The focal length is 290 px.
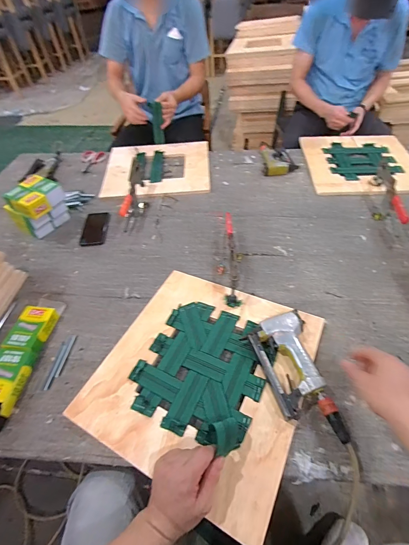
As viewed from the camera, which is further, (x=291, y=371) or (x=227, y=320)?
(x=227, y=320)

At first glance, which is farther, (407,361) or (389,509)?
(389,509)

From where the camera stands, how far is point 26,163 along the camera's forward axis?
127.4 centimetres

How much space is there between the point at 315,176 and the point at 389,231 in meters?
0.350

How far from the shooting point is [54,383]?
0.611m

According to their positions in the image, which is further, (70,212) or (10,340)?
(70,212)

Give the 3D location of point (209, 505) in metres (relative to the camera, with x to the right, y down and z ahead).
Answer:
(0.007, 0.346, 0.423)

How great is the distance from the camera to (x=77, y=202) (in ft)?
3.367

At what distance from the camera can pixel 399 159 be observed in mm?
1111

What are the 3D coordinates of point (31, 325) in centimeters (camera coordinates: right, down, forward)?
(-41.2, 12.6, 68.3)

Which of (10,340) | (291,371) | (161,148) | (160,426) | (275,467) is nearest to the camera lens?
(275,467)

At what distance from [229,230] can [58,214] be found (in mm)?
578

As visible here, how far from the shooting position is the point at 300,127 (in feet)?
4.799

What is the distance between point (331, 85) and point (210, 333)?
1392 millimetres

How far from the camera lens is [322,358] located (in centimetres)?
62.1

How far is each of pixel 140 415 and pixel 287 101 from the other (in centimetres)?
178.0

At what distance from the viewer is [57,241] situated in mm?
930

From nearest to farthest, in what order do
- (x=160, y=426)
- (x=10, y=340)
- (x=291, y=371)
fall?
(x=160, y=426) < (x=291, y=371) < (x=10, y=340)

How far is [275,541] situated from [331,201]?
1.043 meters

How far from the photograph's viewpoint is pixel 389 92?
5.830ft

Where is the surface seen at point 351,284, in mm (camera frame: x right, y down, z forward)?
(383, 32, 742)

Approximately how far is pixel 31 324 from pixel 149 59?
128.4cm

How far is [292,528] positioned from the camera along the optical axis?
2.659ft
